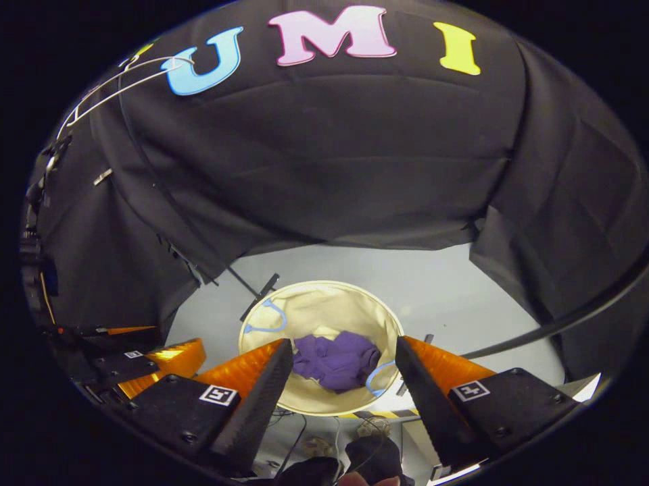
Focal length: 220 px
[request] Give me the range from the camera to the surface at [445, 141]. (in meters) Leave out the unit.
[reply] 0.624
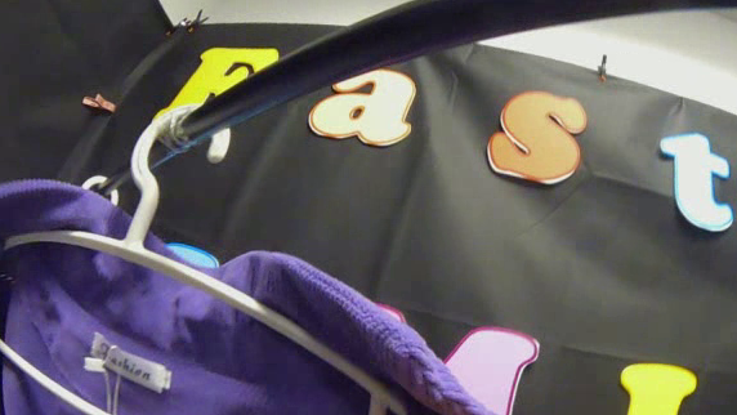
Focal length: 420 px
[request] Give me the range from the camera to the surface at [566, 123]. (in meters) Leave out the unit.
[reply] 0.773
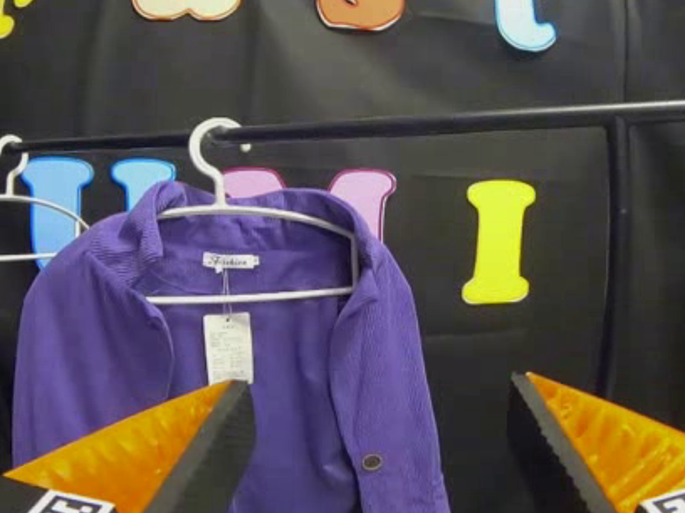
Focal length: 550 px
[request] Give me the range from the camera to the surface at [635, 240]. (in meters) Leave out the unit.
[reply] 1.143
